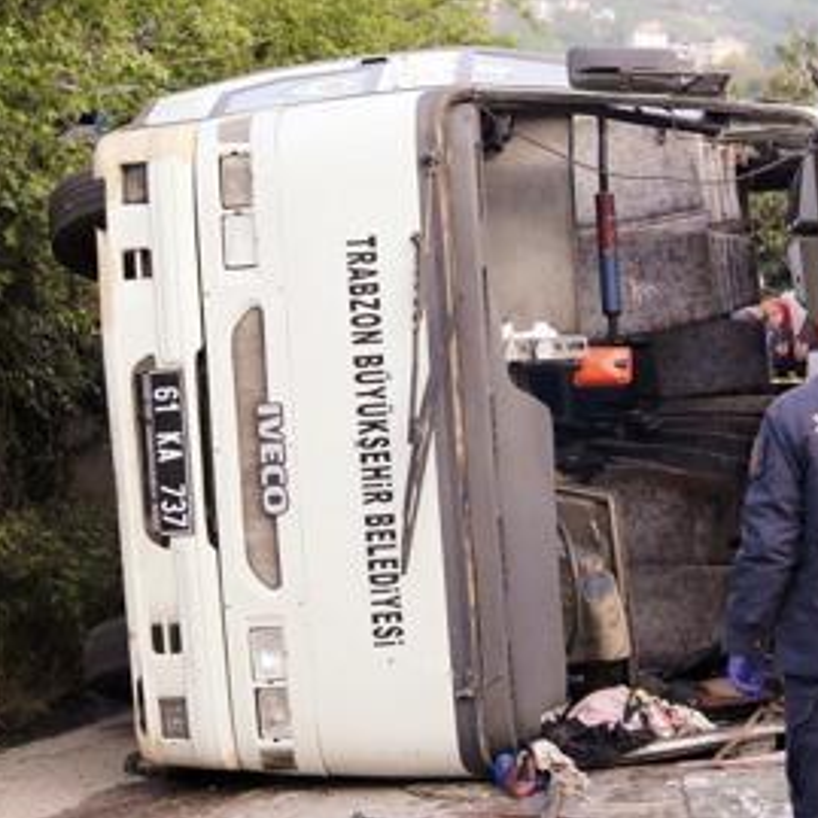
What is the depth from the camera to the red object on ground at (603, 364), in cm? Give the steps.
Edge pixels: (572, 374), (634, 374)
Actual size across the view ≈ 21.5 cm
Size in pixels = 634 - 572 = 62 px
Focal length ≈ 2200 px
Distance from the camera = focal length × actual size / size in pixels = 2200 × 21.5 / 62 = 762.9 cm
